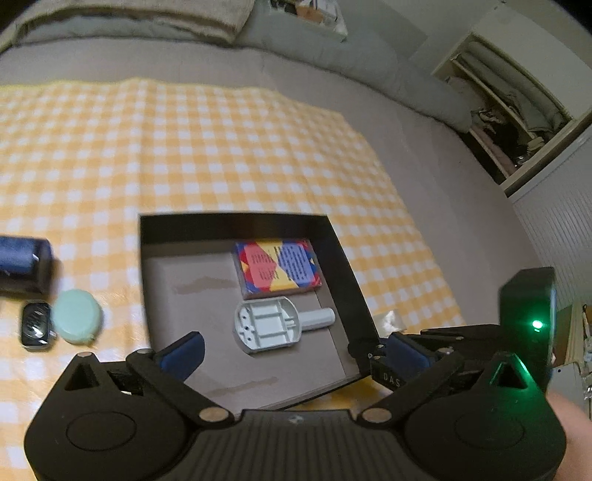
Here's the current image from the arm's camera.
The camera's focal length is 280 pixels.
Looking at this photo, what's the depth of the spot at (91, 127) (inches)? Answer in a sentence.
Answer:
That's 11.3 inches.
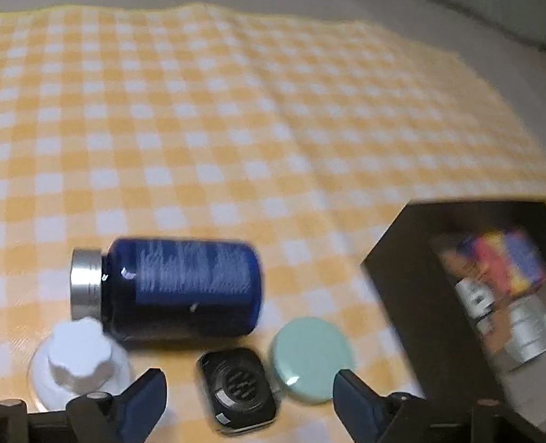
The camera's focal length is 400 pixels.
Looking at this photo, what's the depth of the spot at (499, 356) (inches)? Answer in a sentence.
Answer:
That's 10.0 inches.
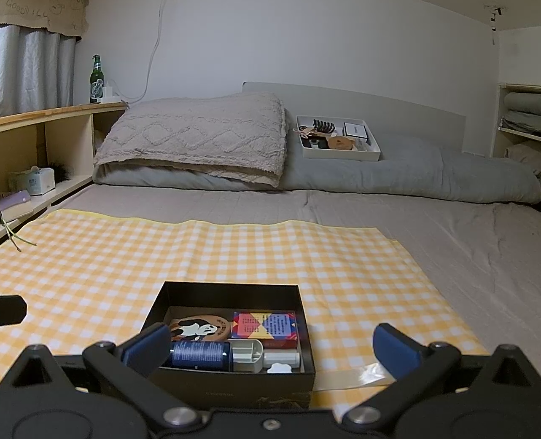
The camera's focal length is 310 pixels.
Looking at this photo, what's the depth of the spot at (245, 402) (inches)? Answer in a sentence.
Answer:
That's 11.4 inches.
